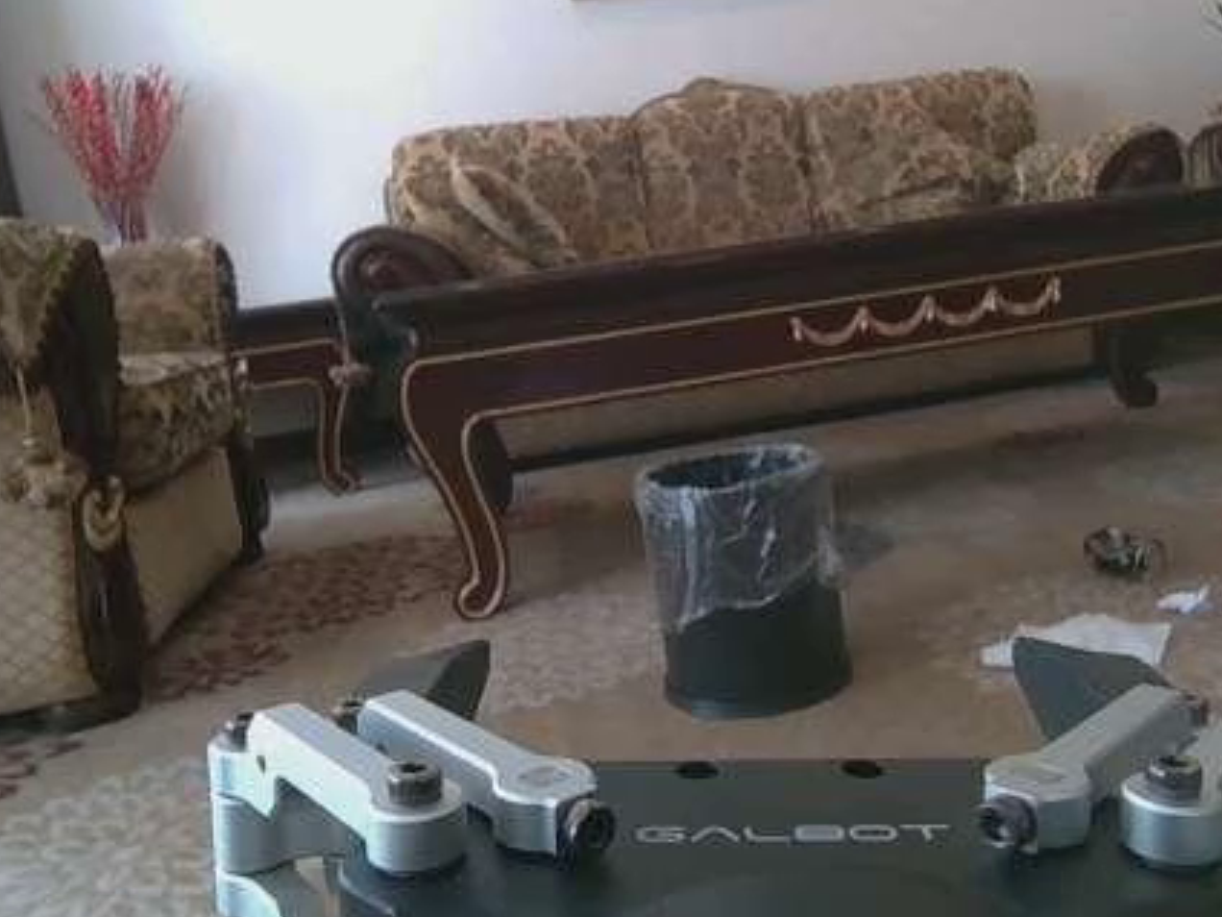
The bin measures 0.2 m across.
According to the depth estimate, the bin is 1.2 m from the camera.
